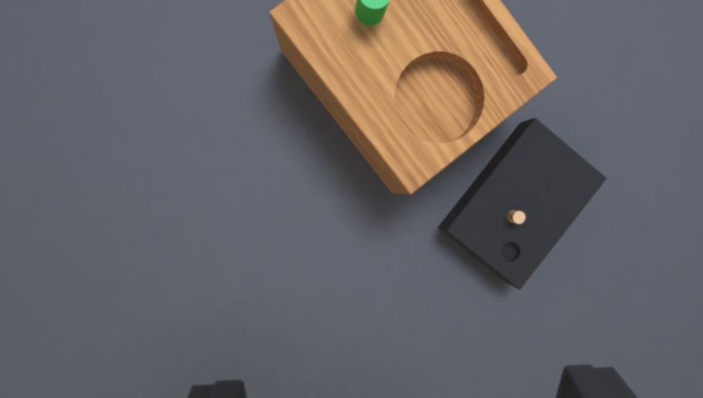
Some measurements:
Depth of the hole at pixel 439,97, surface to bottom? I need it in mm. 12 mm
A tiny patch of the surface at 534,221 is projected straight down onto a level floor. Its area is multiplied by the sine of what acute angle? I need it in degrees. 90°
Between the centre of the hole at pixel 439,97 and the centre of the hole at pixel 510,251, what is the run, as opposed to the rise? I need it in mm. 93 mm
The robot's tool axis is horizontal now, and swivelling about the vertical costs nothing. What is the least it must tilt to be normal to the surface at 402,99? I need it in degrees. 90°
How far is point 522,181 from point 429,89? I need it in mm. 78 mm
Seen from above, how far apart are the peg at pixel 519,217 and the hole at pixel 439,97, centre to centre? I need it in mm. 78 mm
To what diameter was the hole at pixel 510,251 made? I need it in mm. 11 mm
